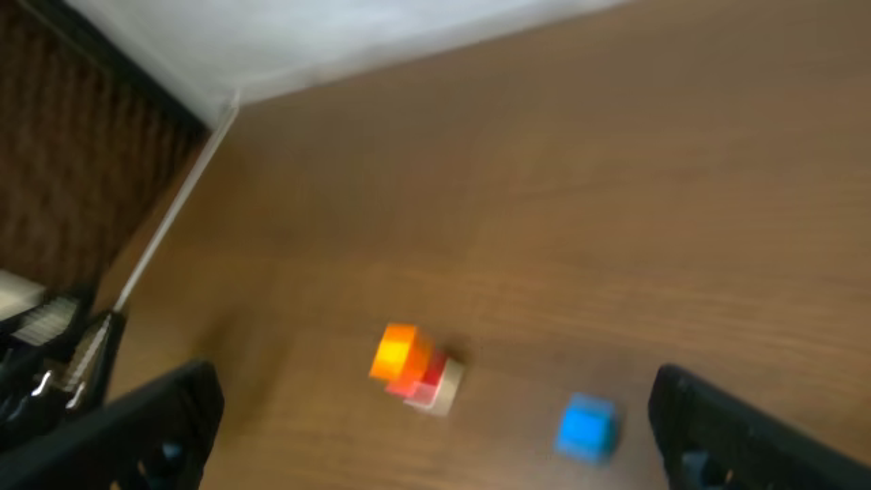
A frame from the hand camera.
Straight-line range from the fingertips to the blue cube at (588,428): 8 in.
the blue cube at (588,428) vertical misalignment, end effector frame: Down by 6 in.
